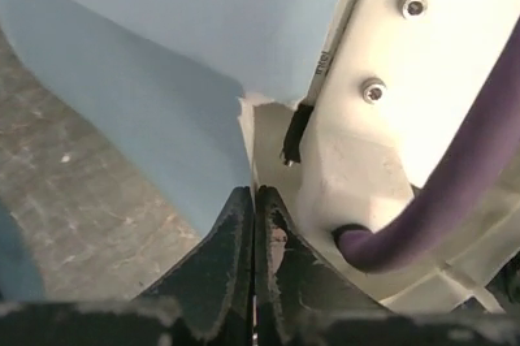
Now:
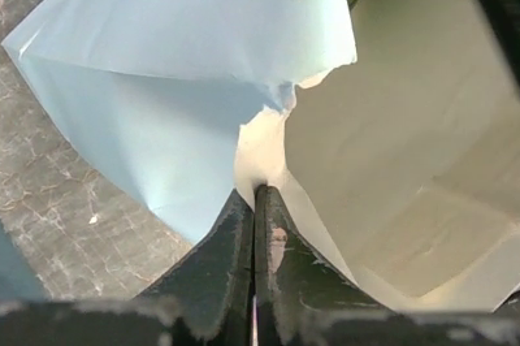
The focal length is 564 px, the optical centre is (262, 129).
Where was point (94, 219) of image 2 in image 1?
[66, 158]
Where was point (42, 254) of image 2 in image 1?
[15, 192]
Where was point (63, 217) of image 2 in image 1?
[35, 156]
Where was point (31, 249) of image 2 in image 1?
[4, 187]
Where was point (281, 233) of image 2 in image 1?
on the gripper
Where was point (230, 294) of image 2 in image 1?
on the gripper
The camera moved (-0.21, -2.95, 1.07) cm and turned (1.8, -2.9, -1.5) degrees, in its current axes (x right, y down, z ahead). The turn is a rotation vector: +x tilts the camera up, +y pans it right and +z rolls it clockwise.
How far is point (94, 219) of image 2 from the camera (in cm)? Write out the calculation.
Same point in image 1: (66, 158)
Lens distortion: small
Corrected for the turn = (66, 158) rotated by (-1.8, 2.9, 1.5) degrees = (96, 170)
Disparity in y = 170 - 219 = -49 px
Pixels from centre = 170 - 129 = 41 px
Depth = (focal length * move down - pixels from centre * move ahead) / disparity = (564 * (-2.95) - 41 * 1.07) / (-49) = (-1663.8 - 43.87) / (-49) = -1707.67 / (-49) = 34.9 cm
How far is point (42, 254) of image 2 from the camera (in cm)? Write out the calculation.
Same point in image 1: (15, 192)
Lens distortion: small
Corrected for the turn = (15, 192) rotated by (-1.8, 2.9, 1.5) degrees = (46, 203)
Disparity in y = 203 - 254 = -51 px
Pixels from centre = 203 - 129 = 74 px
Depth = (focal length * move down - pixels from centre * move ahead) / disparity = (564 * (-2.95) - 74 * 1.07) / (-51) = (-1663.8 - 79.18) / (-51) = -1742.98 / (-51) = 34.2 cm
